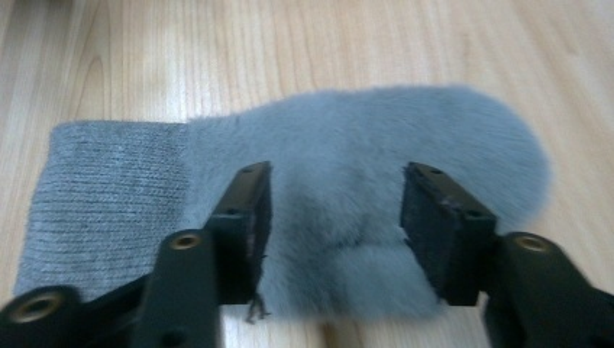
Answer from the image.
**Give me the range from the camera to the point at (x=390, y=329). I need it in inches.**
around 5in

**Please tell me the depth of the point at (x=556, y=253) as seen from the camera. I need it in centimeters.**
around 7cm

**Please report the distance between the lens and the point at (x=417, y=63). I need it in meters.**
around 0.19m

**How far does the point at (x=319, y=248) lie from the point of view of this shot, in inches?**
around 5in

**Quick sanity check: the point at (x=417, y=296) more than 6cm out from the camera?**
yes

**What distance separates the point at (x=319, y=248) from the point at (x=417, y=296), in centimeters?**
around 5cm

